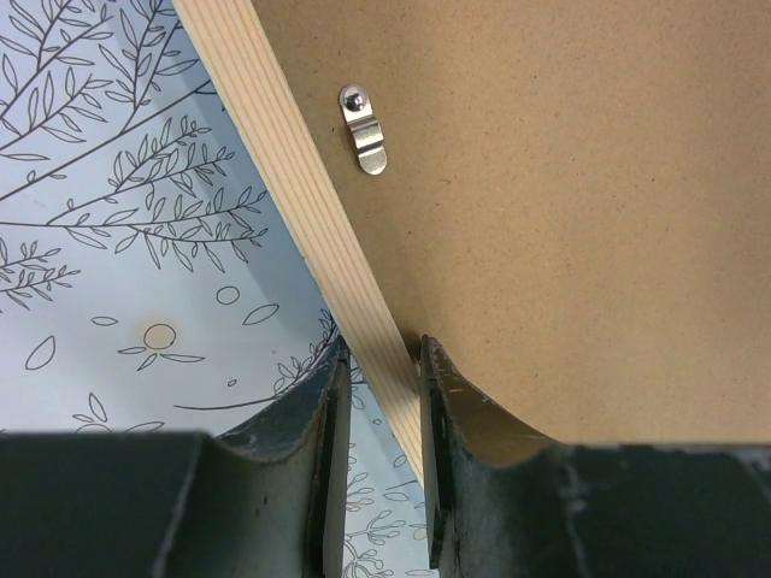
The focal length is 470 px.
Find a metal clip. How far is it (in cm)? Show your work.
Pixel: (363, 123)
Opposite edges: (350, 86), (379, 173)
Span in pixels = √((379 - 350)² + (173 - 86)²) = 92 px
True span ≈ 2.3 cm
Depth = focal length × true span / span in pixels = 470 × 2.3 / 92 = 11.8 cm
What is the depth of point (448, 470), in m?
0.081
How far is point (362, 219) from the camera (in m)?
0.132
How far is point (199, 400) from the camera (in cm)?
14.4
